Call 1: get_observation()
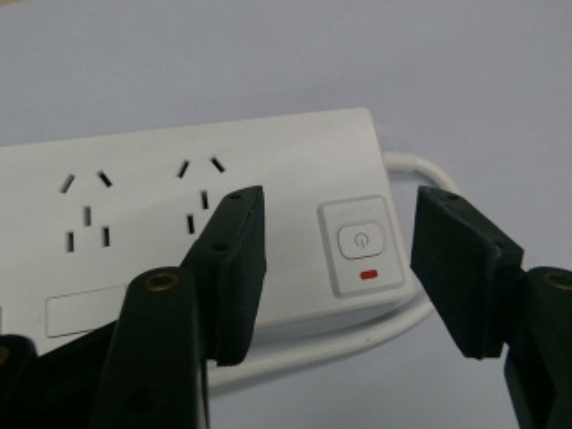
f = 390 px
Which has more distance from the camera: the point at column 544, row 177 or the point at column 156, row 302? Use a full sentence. Comparing how far the point at column 156, row 302 and the point at column 544, row 177 are from the camera, the farther is the point at column 544, row 177.
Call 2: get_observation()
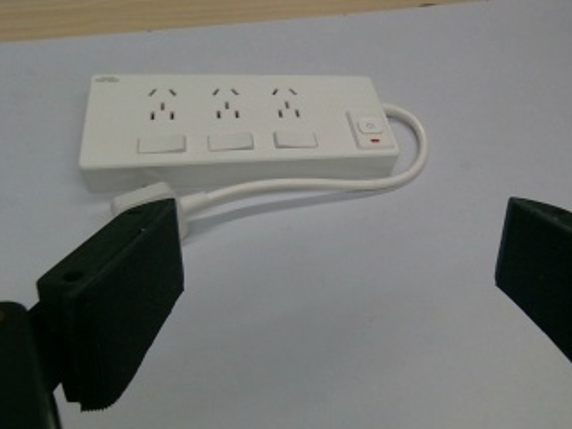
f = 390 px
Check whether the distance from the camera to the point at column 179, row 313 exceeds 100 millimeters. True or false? true
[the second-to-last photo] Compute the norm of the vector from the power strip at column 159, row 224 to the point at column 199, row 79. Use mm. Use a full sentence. The straight-line distance between the power strip at column 159, row 224 and the point at column 199, row 79 is 85 millimeters.
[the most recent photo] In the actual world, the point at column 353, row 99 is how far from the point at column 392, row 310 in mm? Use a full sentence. The direct distance between the point at column 353, row 99 and the point at column 392, row 310 works out to 164 millimeters.
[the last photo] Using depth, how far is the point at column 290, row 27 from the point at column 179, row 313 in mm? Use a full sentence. The point at column 290, row 27 and the point at column 179, row 313 are 294 millimeters apart.
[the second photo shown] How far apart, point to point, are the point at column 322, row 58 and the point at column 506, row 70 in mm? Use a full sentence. The point at column 506, row 70 lies at a distance from the point at column 322, row 58 of about 200 millimeters.
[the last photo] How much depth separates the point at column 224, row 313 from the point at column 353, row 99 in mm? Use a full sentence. From the camera, the point at column 353, row 99 is more distant than the point at column 224, row 313 by 74 millimeters.
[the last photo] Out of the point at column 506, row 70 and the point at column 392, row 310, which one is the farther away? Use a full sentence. Comparing the point at column 506, row 70 with the point at column 392, row 310, the object at greater depth is the point at column 506, row 70.
